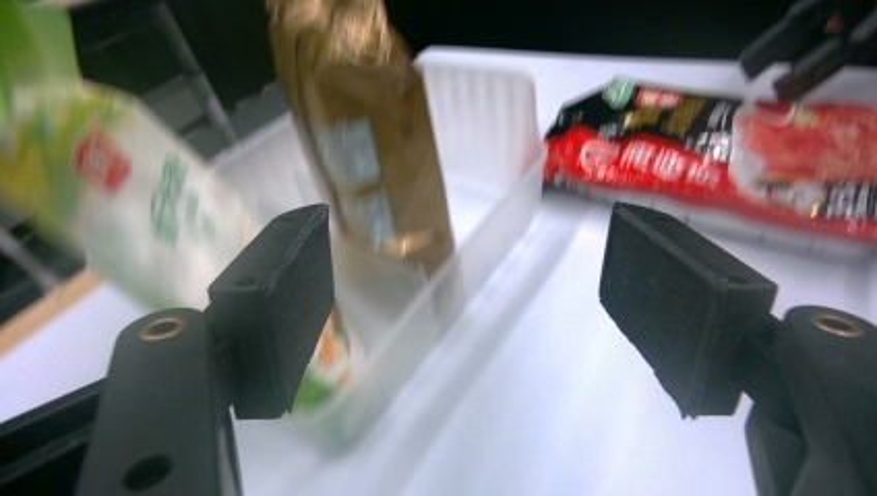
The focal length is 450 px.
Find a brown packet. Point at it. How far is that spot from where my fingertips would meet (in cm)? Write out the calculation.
Where the fingertips would meet: pixel (479, 274), depth ≈ 11.2 cm
Brown packet: pixel (348, 77), depth ≈ 16.6 cm
Ahead = object depth - fingertip depth = 16.6 - 11.2 = 5.4 cm
Right of the fingertips ≈ -4.3 cm
Down from the fingertips ≈ -7.0 cm
Straight-line distance = √(ahead² + right² + down²) = √(5.4² + (-4.3)² + (-7.0)²) = 9.8 cm
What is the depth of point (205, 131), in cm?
202.0
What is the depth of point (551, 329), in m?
0.247
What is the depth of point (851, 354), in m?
0.062
